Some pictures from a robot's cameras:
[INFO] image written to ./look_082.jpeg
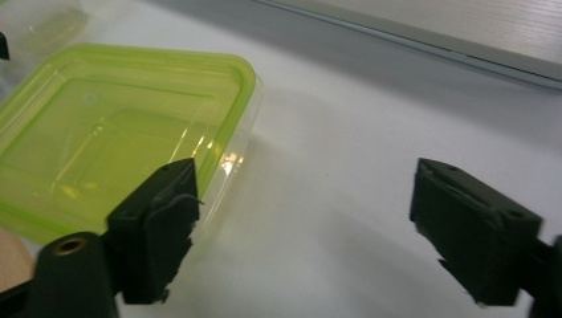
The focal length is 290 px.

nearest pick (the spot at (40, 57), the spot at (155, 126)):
the spot at (155, 126)
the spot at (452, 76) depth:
17.6 centimeters
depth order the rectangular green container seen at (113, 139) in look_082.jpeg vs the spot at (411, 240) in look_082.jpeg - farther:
the rectangular green container seen at (113, 139) in look_082.jpeg
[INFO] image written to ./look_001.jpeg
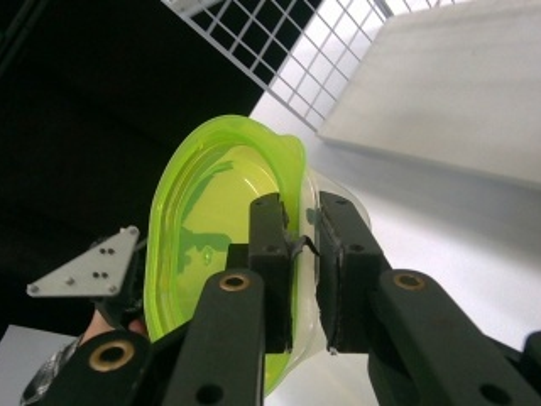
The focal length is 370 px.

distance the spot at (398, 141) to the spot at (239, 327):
27.6 centimeters
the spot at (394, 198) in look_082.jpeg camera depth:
14.7 centimeters
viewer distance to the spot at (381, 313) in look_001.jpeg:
7.1 centimeters
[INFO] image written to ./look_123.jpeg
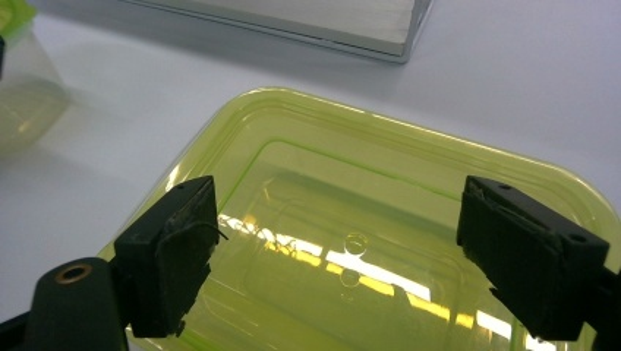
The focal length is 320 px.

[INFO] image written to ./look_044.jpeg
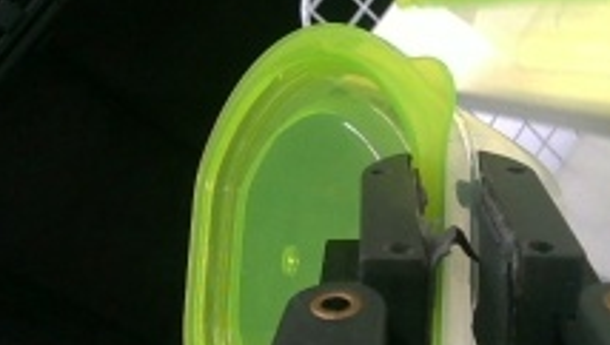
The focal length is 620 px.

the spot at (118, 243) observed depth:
130.2 centimeters
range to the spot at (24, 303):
125.5 centimeters
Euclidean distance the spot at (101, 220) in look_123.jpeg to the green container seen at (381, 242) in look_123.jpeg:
15.1 centimeters
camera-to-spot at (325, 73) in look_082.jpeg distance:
19.7 centimeters
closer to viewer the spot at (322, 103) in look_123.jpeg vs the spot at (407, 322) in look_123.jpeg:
the spot at (407, 322) in look_123.jpeg
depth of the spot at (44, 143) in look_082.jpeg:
20.8 centimeters
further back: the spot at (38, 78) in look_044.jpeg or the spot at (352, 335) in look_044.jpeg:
the spot at (38, 78) in look_044.jpeg
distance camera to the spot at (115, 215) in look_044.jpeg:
128.7 centimeters
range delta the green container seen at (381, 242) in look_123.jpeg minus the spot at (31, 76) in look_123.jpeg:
-8.7 centimeters
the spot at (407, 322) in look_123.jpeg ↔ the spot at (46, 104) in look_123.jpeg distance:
27.3 centimeters
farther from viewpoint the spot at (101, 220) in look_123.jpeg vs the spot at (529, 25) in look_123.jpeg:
the spot at (529, 25) in look_123.jpeg
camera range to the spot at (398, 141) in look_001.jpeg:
30.4 centimeters
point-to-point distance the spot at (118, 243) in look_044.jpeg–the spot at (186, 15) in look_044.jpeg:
47.3 centimeters
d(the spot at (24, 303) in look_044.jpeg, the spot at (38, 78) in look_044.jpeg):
43.1 centimeters
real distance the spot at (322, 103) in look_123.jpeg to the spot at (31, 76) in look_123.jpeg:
22.8 centimeters
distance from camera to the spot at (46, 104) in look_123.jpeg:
22.6 centimeters
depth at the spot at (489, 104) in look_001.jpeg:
25.8 centimeters
